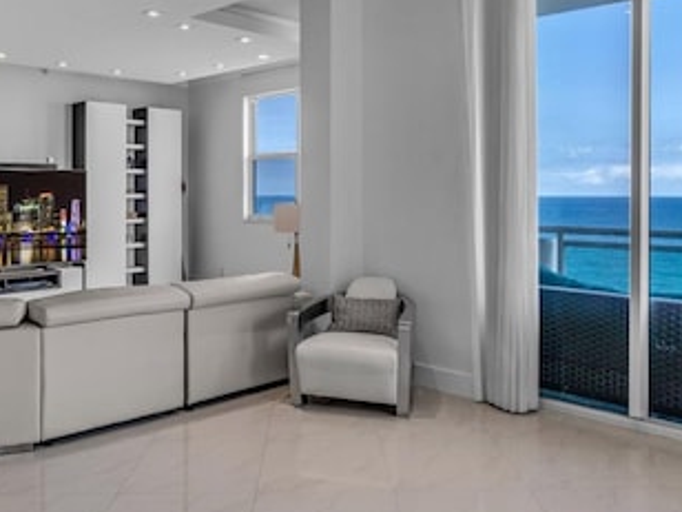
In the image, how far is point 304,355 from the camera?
4593mm

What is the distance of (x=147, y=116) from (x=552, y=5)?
5.78m

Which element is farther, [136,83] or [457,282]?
[136,83]

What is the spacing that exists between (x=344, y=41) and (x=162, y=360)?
2630mm

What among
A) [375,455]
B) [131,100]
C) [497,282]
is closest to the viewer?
[375,455]

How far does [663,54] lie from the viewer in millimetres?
4067

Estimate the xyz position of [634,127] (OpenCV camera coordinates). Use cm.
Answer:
(173, -77, 414)

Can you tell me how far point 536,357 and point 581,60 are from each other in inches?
75.4

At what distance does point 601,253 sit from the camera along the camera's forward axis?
4422 mm

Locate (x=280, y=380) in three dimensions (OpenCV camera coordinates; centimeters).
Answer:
(-44, 88, 515)

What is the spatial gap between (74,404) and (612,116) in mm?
3604

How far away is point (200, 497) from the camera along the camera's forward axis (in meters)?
3.28

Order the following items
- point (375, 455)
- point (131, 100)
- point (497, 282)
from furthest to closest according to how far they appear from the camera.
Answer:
point (131, 100), point (497, 282), point (375, 455)

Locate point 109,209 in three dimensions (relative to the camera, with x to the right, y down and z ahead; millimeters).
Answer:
(-2849, -591, 8576)

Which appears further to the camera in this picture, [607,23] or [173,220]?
[173,220]

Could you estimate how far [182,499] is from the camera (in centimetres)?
326

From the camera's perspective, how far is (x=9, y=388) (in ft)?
12.5

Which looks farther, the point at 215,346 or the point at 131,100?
the point at 131,100

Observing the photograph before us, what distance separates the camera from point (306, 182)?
532 centimetres

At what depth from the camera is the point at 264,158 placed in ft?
28.5

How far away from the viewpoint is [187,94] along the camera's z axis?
9.51 meters

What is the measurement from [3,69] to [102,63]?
1381mm

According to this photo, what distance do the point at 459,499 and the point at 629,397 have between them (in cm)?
158
